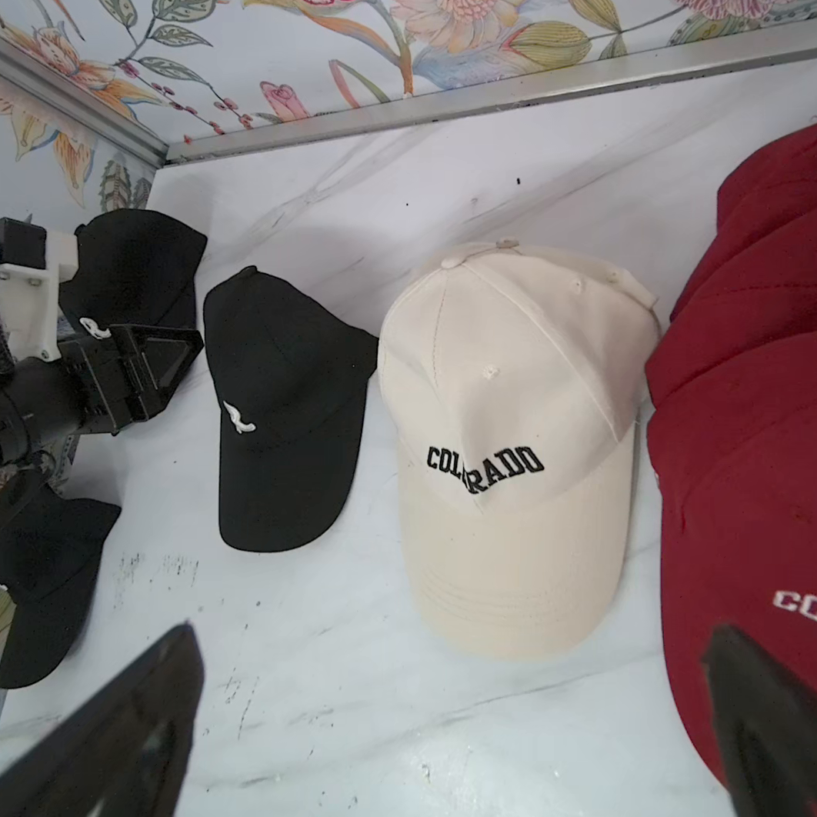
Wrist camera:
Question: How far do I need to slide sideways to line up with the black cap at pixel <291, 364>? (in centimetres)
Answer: 12.4 cm to the left

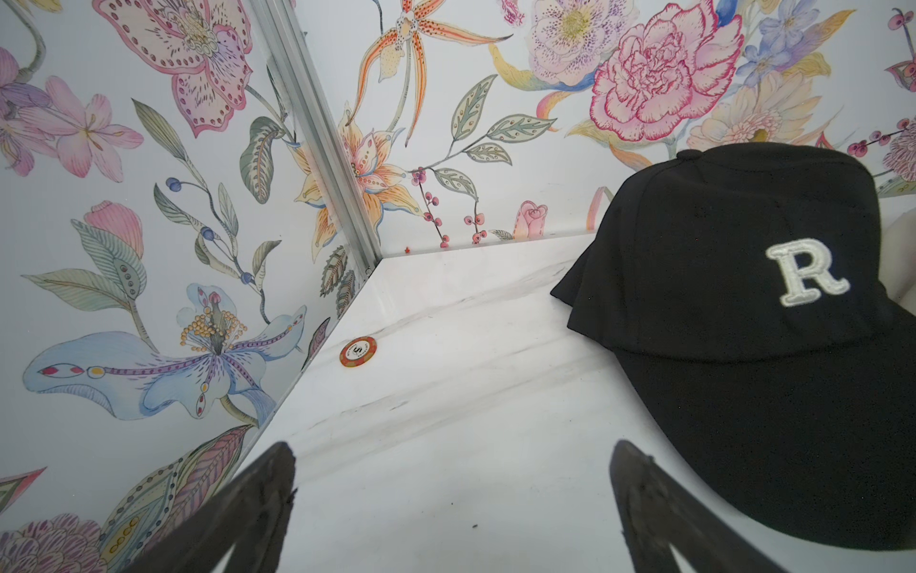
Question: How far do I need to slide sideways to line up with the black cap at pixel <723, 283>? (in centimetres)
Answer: 16.2 cm to the right

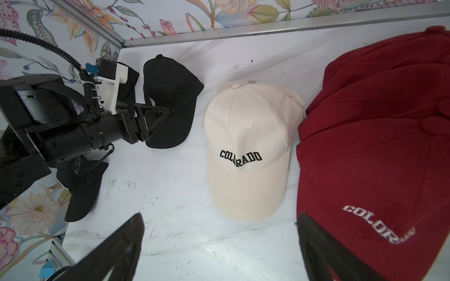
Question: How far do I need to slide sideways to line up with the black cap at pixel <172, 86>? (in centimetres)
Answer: 11.8 cm to the left

